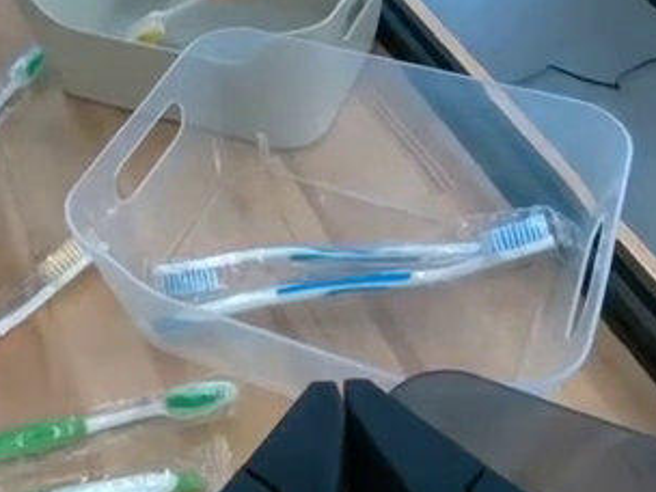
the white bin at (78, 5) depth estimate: 0.440 m.
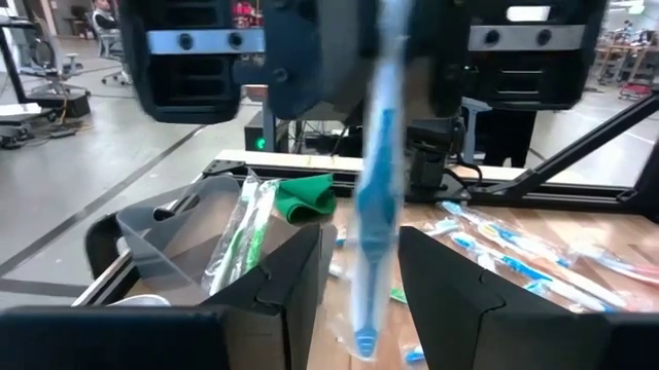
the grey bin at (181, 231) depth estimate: 0.395 m.
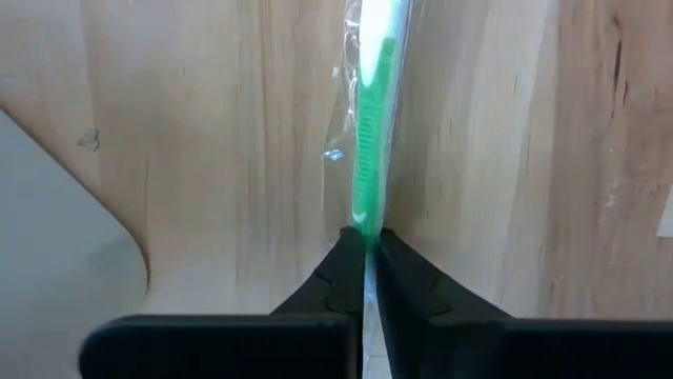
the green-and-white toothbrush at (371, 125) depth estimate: 0.094 m.
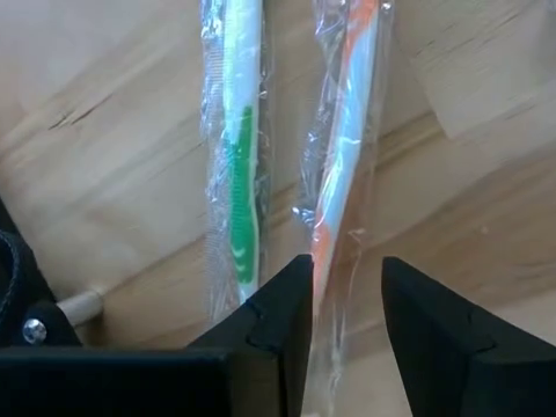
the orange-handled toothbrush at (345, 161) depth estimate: 0.124 m.
